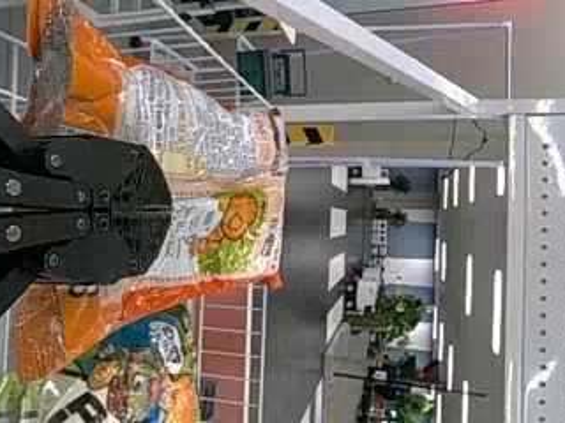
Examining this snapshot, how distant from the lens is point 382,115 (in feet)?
1.303

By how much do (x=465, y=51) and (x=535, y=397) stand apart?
1933 mm

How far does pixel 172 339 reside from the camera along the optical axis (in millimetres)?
352

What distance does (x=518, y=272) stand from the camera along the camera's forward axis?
0.355 meters

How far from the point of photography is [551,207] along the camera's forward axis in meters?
0.350

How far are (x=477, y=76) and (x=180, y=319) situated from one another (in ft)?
6.486

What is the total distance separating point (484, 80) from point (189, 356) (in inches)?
78.27

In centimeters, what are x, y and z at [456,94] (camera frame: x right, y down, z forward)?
(15.7, -10.6, 33.7)

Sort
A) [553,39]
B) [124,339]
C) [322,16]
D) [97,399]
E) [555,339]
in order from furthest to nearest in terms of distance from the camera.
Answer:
[553,39] > [555,339] > [124,339] > [97,399] > [322,16]

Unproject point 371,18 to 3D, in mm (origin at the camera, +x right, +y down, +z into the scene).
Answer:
(492, -1066, 2072)

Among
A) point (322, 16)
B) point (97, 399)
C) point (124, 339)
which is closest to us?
point (322, 16)

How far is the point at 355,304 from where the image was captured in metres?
8.435

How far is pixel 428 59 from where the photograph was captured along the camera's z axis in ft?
6.296

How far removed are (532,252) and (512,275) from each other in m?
0.028

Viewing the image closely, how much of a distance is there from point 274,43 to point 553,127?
76.56 inches

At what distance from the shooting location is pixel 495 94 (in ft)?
5.965

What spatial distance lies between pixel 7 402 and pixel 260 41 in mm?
2134

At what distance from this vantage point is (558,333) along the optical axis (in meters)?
0.343

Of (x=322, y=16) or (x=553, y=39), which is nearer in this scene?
(x=322, y=16)

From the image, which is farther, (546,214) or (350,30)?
(546,214)

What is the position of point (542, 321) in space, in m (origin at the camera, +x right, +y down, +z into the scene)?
(0.245, 0.104, 0.347)

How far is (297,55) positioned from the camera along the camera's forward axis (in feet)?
5.628

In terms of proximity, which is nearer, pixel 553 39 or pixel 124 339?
pixel 124 339
